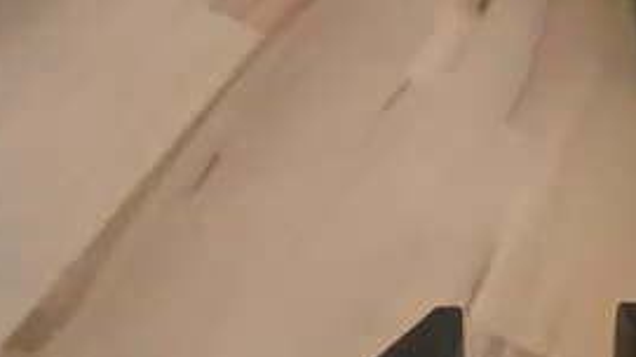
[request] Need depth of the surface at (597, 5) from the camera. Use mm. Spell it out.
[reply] two hundred forty-three millimetres
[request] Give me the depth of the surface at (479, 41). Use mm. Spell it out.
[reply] two hundred thirty-six millimetres
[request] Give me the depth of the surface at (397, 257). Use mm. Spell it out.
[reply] one hundred ninety-eight millimetres
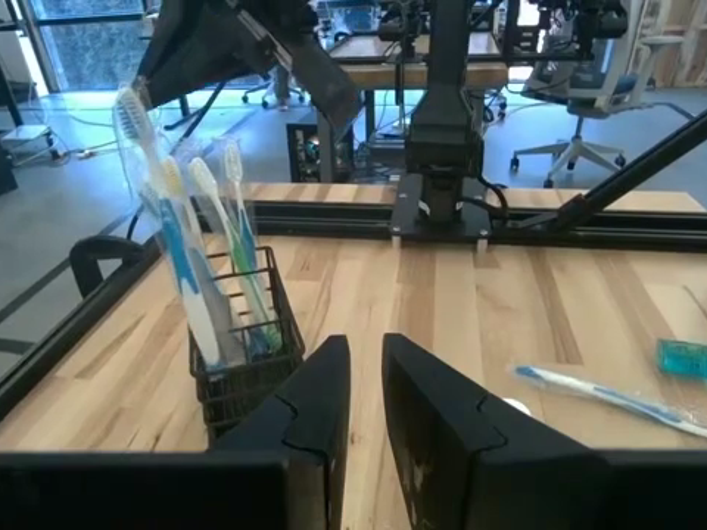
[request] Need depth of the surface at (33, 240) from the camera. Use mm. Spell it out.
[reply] two thousand four hundred ninety-five millimetres
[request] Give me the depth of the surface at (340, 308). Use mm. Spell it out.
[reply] five hundred fourteen millimetres
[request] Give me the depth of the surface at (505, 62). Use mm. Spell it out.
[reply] one thousand seven hundred fifty-five millimetres
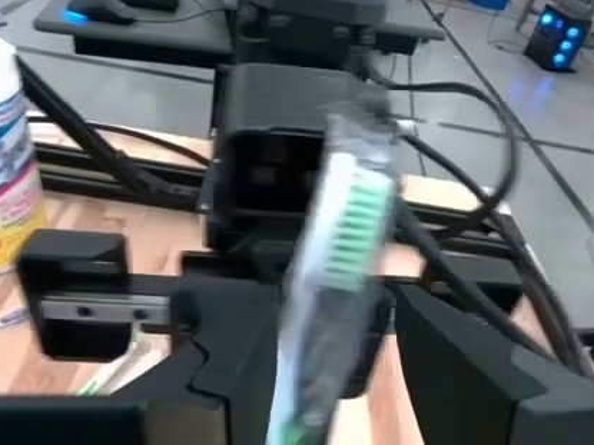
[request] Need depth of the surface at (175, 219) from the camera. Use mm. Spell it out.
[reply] five hundred seventy-three millimetres
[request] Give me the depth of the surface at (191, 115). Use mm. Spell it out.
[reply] two thousand six hundred seventy-two millimetres
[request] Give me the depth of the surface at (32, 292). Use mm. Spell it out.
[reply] one hundred sixty-three millimetres
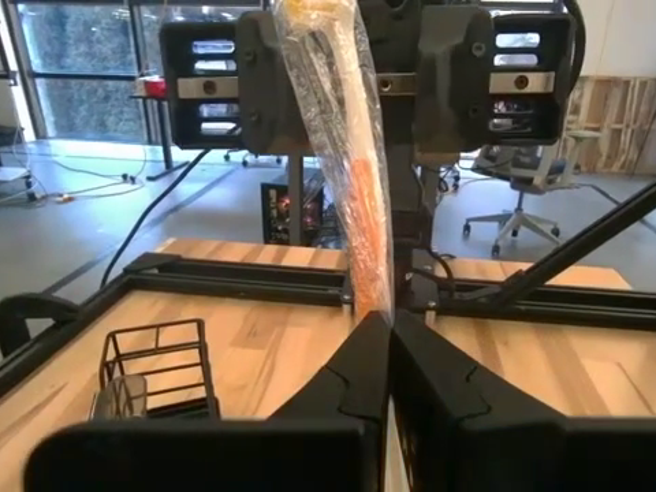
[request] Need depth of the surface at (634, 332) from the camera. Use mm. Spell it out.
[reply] five hundred twenty-eight millimetres
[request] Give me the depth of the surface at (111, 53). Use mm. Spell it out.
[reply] four thousand five hundred thirteen millimetres
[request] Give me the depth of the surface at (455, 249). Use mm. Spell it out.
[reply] two thousand seven hundred seventy-two millimetres
